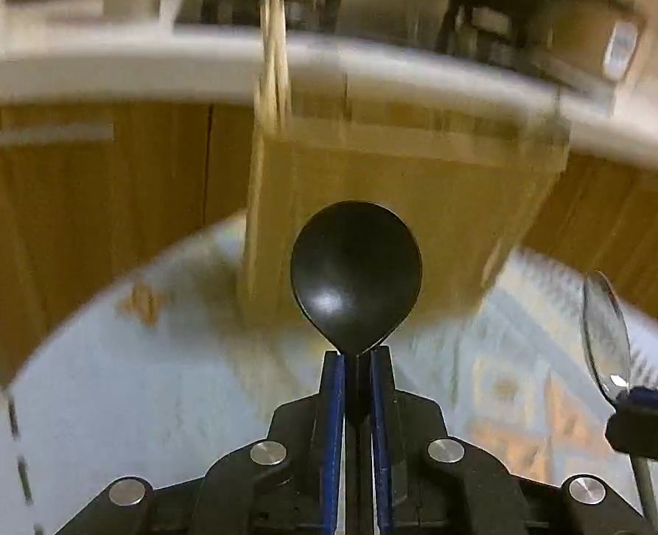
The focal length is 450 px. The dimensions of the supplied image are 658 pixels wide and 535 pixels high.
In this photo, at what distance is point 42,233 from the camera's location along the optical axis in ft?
1.587

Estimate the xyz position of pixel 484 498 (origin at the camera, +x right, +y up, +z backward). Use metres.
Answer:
(0.024, -0.037, -0.063)

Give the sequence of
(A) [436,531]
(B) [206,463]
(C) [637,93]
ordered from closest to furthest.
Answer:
(A) [436,531] < (B) [206,463] < (C) [637,93]

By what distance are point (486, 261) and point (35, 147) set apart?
46.3 centimetres

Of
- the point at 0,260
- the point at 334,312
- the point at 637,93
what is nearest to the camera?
the point at 334,312

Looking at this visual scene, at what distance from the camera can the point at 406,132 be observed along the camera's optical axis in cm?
29.0

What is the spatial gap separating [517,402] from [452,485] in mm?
249

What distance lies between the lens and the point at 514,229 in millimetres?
286

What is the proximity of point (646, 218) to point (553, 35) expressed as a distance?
50.8 cm

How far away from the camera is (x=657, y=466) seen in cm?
25.3

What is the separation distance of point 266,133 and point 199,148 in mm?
294

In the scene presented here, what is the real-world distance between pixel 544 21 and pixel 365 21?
1.129ft

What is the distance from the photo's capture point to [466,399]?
11.16 inches

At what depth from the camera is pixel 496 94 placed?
1.622 ft

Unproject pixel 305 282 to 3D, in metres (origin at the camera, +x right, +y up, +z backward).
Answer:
(-0.007, -0.004, -0.133)

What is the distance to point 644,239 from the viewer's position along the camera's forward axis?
82.7 centimetres

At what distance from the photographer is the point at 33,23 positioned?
1.394 feet

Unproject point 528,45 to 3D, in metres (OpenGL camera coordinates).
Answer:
(0.399, 0.450, -0.773)

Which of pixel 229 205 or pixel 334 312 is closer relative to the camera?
pixel 334 312

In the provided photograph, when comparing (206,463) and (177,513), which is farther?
(206,463)

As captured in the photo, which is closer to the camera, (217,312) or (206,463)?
(206,463)

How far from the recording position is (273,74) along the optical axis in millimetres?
227

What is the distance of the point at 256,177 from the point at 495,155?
12.9 cm
